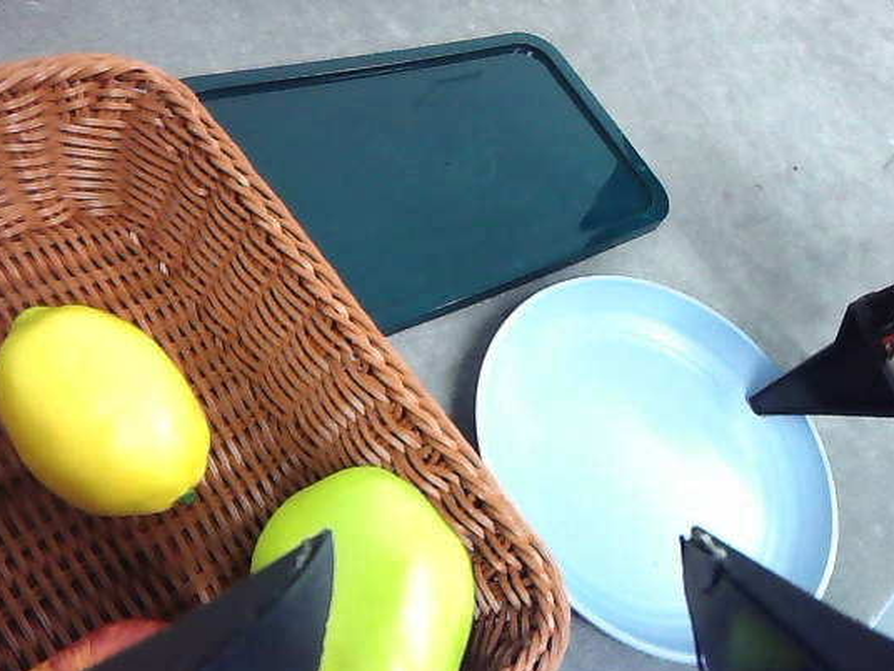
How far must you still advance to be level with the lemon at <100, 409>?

104 millimeters

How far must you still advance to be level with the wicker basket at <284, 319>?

176 millimeters

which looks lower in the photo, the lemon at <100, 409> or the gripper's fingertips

The gripper's fingertips

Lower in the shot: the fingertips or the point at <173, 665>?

The point at <173, 665>

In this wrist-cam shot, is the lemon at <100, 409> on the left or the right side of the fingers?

Left

